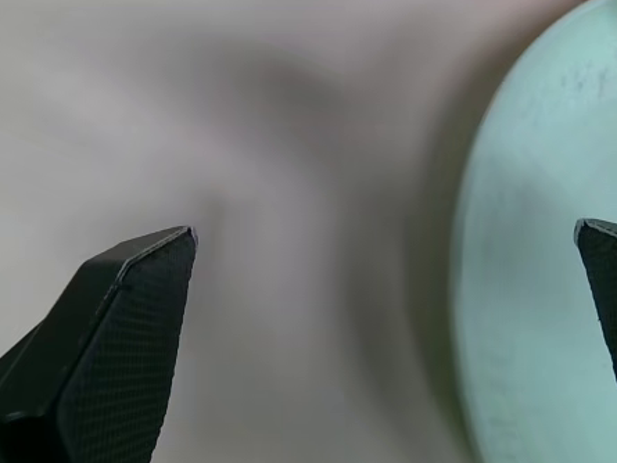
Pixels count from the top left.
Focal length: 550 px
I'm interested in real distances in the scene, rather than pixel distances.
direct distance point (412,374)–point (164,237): 6.8 cm
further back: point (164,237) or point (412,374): Point (412,374)
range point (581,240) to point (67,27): 12.8 cm
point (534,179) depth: 14.1 cm
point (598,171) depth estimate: 14.7 cm
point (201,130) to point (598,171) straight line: 10.8 cm
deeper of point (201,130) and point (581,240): Point (201,130)
